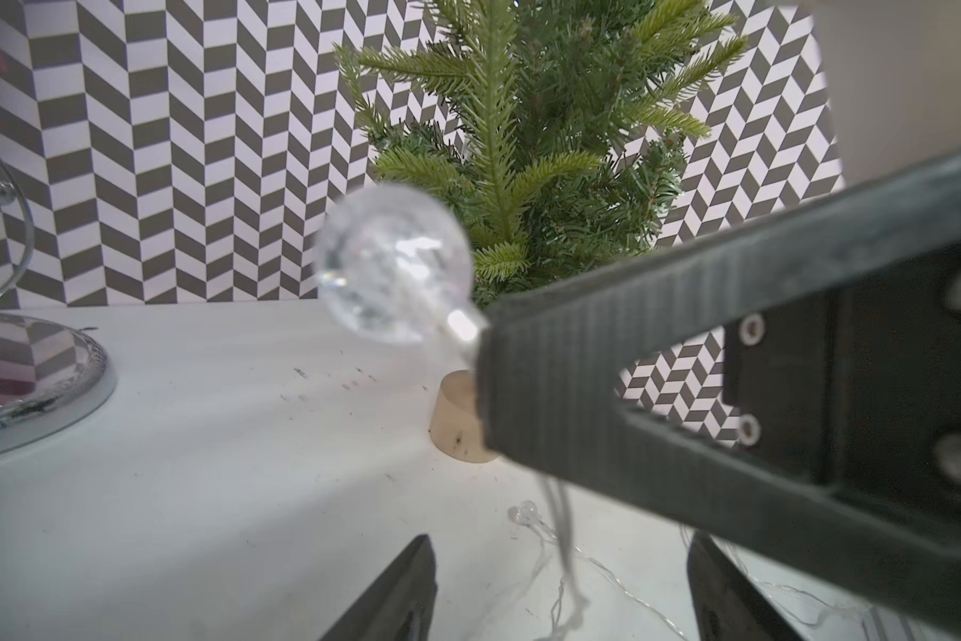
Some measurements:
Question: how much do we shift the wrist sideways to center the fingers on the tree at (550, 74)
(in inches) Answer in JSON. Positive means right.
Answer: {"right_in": 0.7}

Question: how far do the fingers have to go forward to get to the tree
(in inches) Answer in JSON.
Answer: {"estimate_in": 8.2}

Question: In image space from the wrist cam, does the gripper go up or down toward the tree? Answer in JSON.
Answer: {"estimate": "up"}

